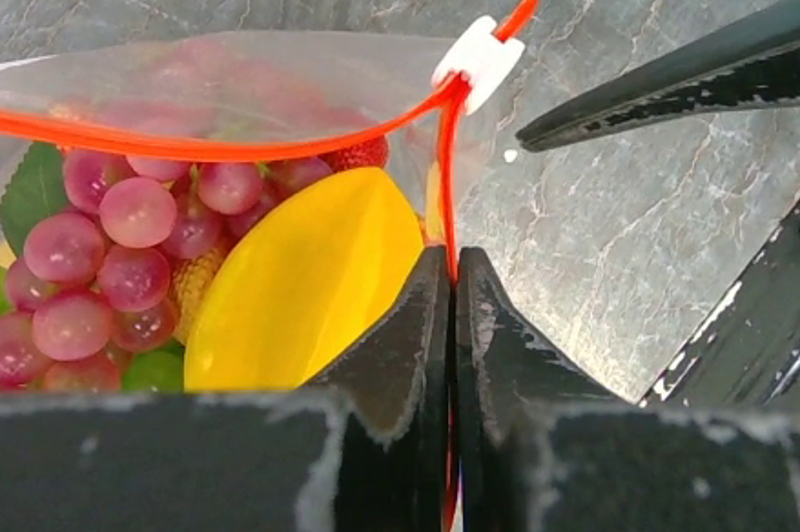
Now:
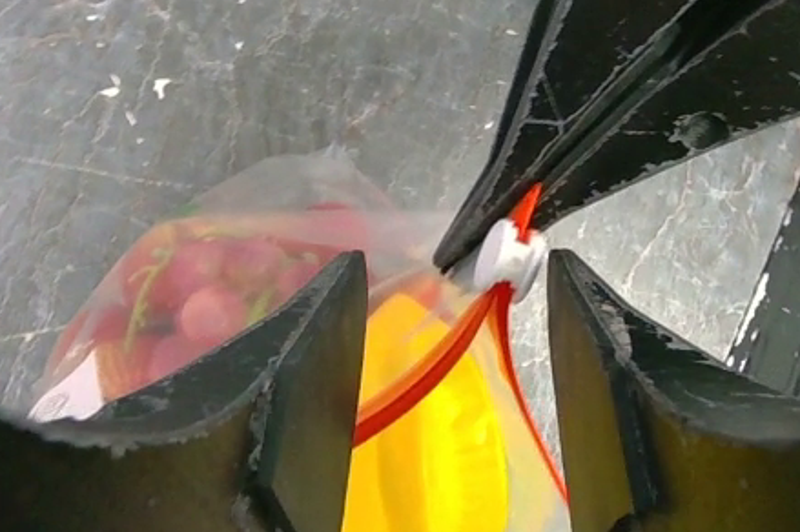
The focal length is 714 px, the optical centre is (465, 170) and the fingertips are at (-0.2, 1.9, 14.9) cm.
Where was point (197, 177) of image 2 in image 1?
[206, 21]
